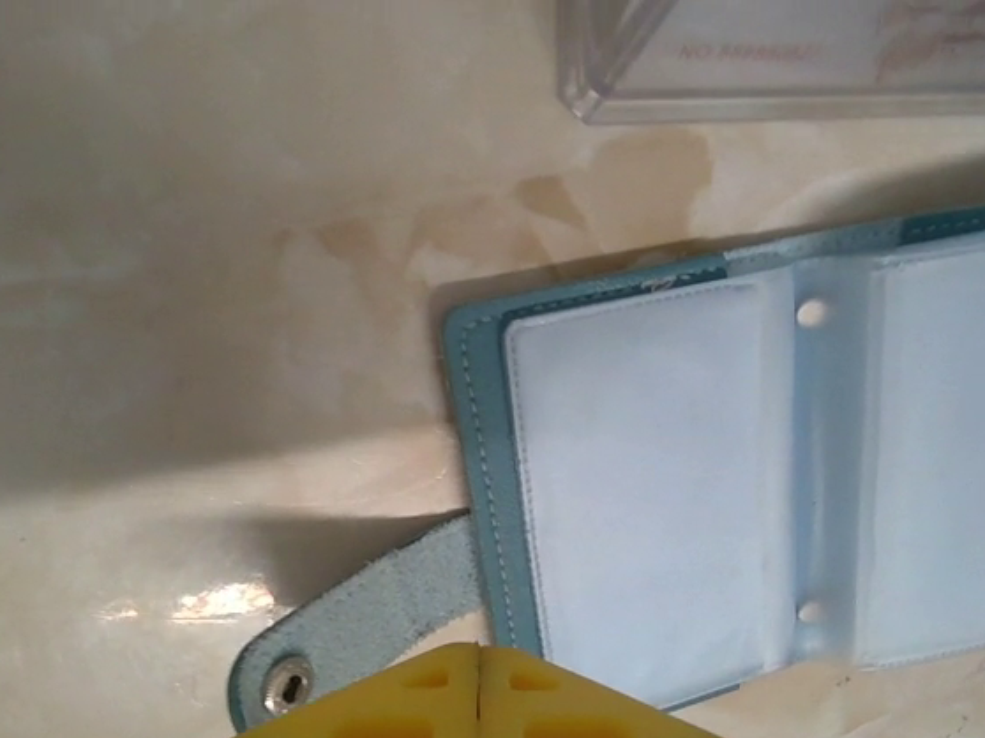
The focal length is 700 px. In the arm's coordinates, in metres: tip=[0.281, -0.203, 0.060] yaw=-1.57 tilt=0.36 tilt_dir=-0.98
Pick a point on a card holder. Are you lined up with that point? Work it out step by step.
Card holder: pixel (662, 475)
Going straight down, the gripper lands at: (410, 550)
Offset right in the picture ≈ 0.050 m
Offset up in the picture ≈ 0.013 m
Picture right, in the arm's axes = (cos(yaw), sin(yaw)) = (cos(-1.57), sin(-1.57)) = (0.001, -1.000)
Picture up, in the arm's axes = (-sin(yaw), cos(yaw)) = (1.000, 0.001)
Move = offset right × picture right + offset up × picture up = 0.050 × (0.001, -1.000) + 0.013 × (1.000, 0.001) = (0.013, -0.050) m
Target = tip + move = (0.281, -0.203) + (0.013, -0.050) = (0.294, -0.253) m
Distance to move = √(0.013² + (-0.050)²) = 0.052 m
Lined up (within 0.02 m)? 0.052 ≥ 0.02, so no
